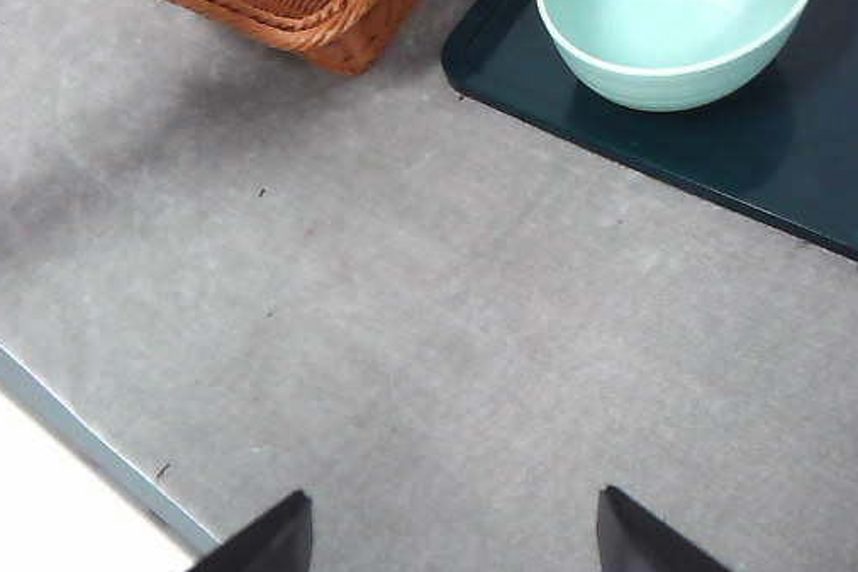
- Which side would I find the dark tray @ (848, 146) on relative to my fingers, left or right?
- right
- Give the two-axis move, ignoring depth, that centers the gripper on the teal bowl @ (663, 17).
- 10.7 centimeters right, 7.9 centimeters up
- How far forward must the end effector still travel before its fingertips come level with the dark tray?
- 24.3 centimeters
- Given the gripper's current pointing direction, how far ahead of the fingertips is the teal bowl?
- 31.6 centimeters
